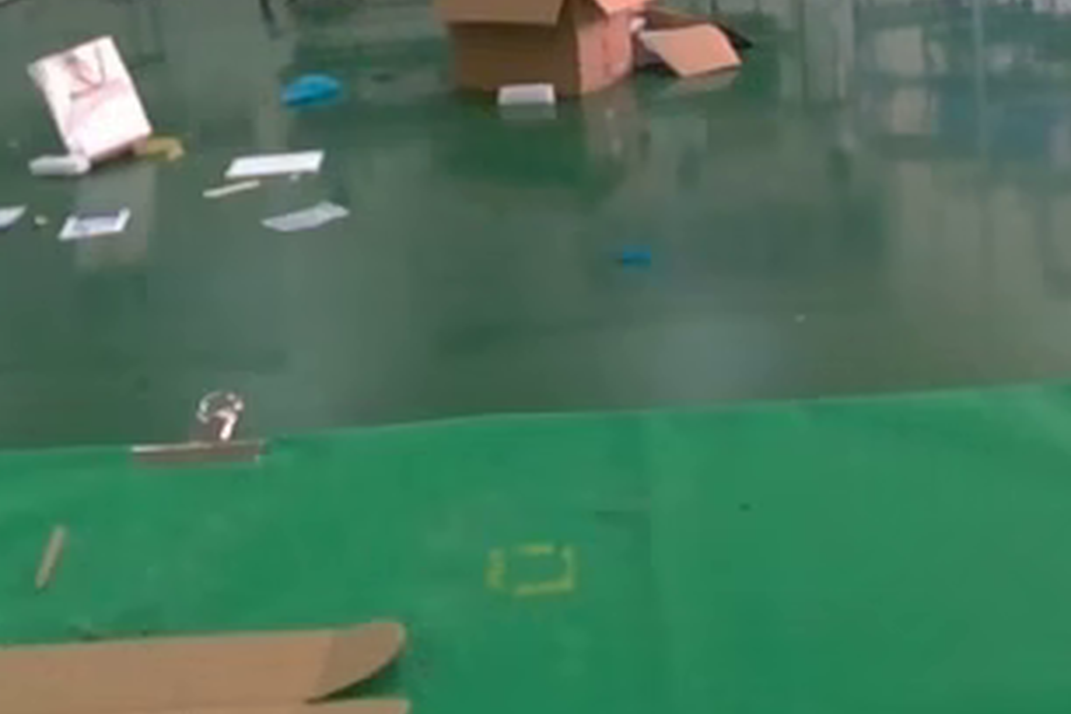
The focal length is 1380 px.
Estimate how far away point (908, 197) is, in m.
3.50
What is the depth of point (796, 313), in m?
2.87
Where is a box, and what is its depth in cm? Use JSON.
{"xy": [519, 26], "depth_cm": 441.3}
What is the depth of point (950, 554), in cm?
61.8
